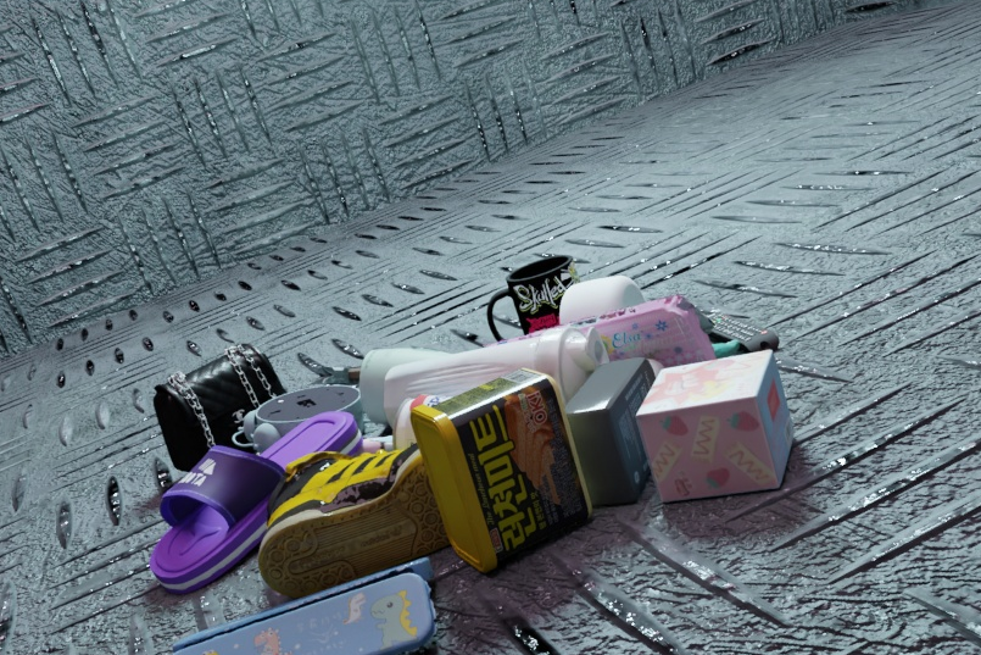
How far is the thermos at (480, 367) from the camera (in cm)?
105.7
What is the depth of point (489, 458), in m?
0.836
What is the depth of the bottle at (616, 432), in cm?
94.9
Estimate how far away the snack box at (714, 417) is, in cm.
86.8
